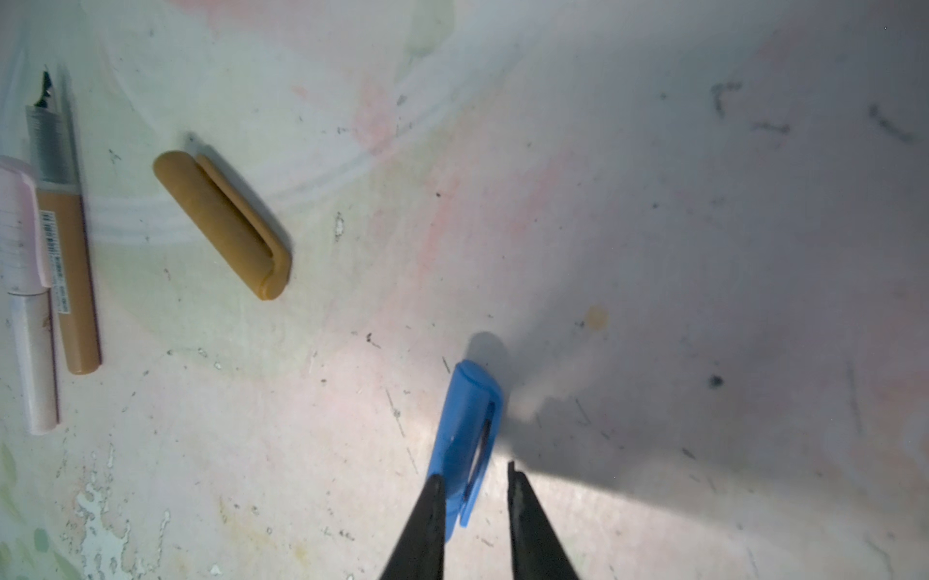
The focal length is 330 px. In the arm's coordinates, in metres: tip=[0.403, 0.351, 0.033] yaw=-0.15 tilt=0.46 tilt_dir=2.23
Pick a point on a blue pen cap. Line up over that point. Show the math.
Blue pen cap: at (472, 412)
Going straight down, the gripper lands at: (478, 472)
Error right in the picture ≈ 0.000 m
Error up in the picture ≈ 0.020 m
Picture right, in the arm's axes = (cos(yaw), sin(yaw)) = (cos(-0.15), sin(-0.15)) = (0.989, -0.149)
Picture up, in the arm's axes = (-sin(yaw), cos(yaw)) = (0.149, 0.989)
Move = error right * picture right + error up * picture up = 0.000 * (0.989, -0.149) + 0.020 * (0.149, 0.989) = (0.003, 0.020) m
Goal = tip + move = (0.403, 0.351) + (0.003, 0.020) = (0.406, 0.371) m
Length of the move = sqrt(0.003^2 + 0.020^2) = 0.02022 m
Lined up before the move (within 0.02 m)? 0.02022 >= 0.02, so no
